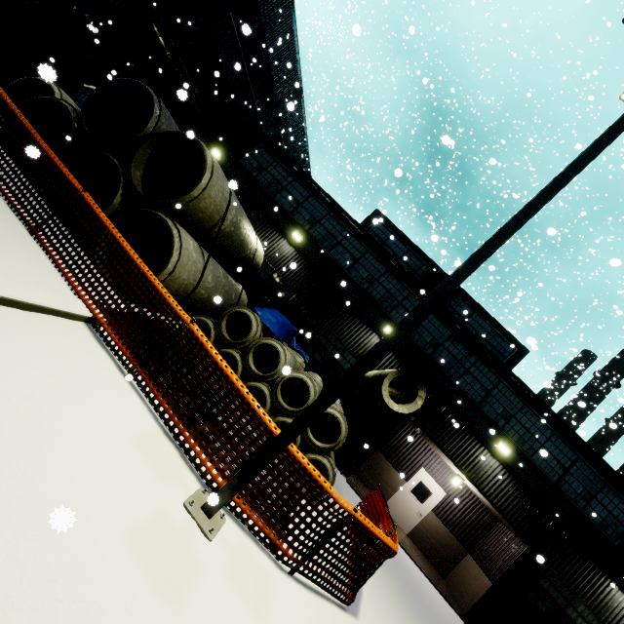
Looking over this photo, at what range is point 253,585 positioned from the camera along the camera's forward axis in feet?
11.7

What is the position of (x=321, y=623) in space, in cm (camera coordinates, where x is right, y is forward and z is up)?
(12, 410, -409)

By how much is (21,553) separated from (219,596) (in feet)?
6.12

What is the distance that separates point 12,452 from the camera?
8.04 ft

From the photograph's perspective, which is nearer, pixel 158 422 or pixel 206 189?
pixel 158 422

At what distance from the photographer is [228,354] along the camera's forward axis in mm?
8422

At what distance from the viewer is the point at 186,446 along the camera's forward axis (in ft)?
15.0

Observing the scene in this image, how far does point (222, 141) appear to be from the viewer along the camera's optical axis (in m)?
15.6

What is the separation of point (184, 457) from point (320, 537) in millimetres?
2200

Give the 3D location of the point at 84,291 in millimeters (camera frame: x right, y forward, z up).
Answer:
(-3537, 4848, 326)

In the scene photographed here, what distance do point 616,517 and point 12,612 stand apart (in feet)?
57.1

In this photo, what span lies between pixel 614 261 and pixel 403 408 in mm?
4955

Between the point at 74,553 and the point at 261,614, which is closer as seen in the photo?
the point at 74,553

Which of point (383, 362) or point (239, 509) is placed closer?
point (239, 509)

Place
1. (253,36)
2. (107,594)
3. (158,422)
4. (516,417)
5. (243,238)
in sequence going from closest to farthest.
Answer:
(107,594)
(158,422)
(243,238)
(516,417)
(253,36)

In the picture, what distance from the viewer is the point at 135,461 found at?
3.48 meters

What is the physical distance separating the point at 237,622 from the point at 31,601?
192 centimetres

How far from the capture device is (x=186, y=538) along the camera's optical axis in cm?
326

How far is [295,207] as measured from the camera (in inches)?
585

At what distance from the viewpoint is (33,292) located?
390 cm

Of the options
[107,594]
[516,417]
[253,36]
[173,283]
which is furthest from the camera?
[253,36]

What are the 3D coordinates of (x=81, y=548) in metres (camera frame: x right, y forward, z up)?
(-1.73, 2.34, -1.77)

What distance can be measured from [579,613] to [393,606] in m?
10.1
